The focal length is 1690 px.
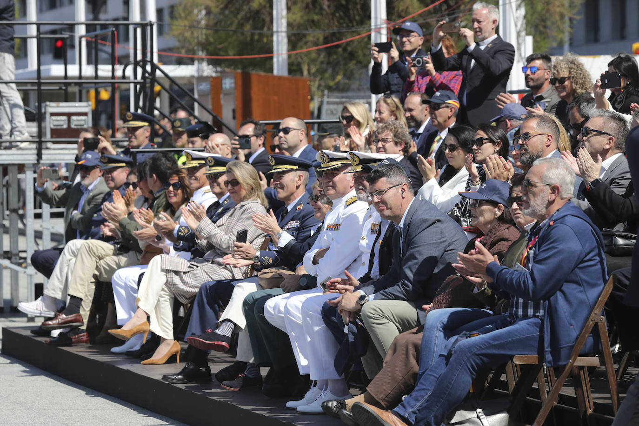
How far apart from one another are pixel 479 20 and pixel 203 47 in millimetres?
34913

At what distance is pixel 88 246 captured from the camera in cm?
1732

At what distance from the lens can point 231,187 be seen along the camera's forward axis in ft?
47.2

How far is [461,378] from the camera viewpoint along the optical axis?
28.8 feet

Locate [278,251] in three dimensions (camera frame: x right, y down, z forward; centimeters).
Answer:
(-32, 30, 1329)

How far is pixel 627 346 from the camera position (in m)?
8.67

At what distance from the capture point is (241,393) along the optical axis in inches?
488

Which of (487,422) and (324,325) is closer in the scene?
(487,422)

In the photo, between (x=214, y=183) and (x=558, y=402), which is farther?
(x=214, y=183)

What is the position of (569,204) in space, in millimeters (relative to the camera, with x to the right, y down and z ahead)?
(1335, -46, 9024)

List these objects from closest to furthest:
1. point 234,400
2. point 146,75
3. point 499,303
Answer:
point 499,303 < point 234,400 < point 146,75

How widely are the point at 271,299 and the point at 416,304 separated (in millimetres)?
1801

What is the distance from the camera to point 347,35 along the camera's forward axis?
147 feet

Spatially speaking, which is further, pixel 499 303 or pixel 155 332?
pixel 155 332

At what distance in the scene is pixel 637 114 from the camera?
845 centimetres

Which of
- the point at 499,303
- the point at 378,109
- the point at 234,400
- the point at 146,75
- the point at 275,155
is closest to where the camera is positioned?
the point at 499,303

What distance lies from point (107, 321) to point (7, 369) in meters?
1.28

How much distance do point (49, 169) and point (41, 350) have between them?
379 centimetres

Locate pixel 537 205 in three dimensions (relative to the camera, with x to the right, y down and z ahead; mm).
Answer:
(1173, -41, 9110)

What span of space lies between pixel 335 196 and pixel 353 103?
5.23m

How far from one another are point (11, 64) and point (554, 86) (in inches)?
357

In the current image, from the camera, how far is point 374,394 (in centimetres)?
951

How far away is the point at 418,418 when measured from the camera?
8.90 metres
